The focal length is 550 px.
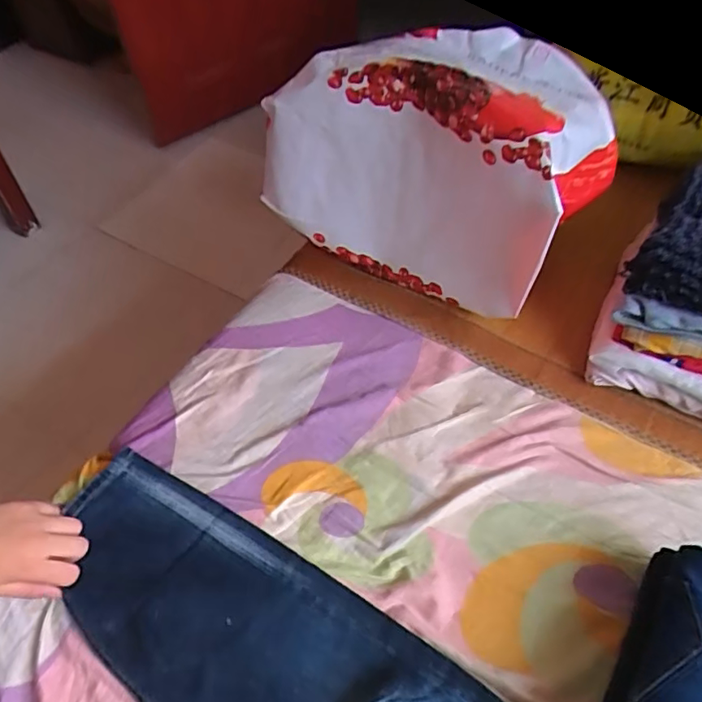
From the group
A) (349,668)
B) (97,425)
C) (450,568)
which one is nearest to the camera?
(349,668)

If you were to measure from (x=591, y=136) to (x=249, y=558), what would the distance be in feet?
1.934

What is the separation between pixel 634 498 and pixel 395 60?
559mm

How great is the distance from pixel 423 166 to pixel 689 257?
303mm

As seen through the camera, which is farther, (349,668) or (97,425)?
(97,425)

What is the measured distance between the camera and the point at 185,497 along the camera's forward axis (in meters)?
0.594

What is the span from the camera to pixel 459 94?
0.590 metres

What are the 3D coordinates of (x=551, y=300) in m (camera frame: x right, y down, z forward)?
(0.260, -0.066, 0.719)

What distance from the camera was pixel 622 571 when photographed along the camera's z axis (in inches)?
21.72

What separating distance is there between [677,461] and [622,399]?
0.089 metres

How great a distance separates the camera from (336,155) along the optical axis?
0.710 metres

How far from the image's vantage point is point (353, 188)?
2.468 ft

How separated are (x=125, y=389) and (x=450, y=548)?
1169 millimetres

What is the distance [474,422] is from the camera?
0.659 metres

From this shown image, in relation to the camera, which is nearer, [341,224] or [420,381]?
[420,381]

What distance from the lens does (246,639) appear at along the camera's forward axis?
0.515 m

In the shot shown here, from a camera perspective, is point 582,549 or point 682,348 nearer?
point 582,549

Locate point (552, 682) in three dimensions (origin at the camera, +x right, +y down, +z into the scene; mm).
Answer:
(179, 294, 492)

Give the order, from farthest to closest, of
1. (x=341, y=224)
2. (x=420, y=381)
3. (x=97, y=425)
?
(x=97, y=425)
(x=341, y=224)
(x=420, y=381)

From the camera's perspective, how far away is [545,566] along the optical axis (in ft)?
1.835

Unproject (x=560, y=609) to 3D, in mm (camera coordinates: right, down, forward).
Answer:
(201, 249, 533)

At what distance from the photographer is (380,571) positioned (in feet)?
1.826

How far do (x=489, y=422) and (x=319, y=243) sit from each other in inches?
13.01
